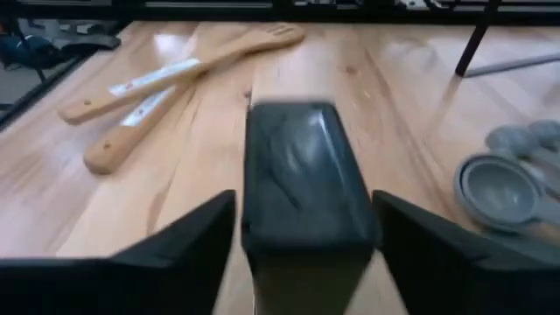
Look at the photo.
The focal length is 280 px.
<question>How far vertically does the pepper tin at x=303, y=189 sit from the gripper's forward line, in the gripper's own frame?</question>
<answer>up: 2.0 cm</answer>
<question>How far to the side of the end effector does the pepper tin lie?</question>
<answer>left: 0.4 cm</answer>
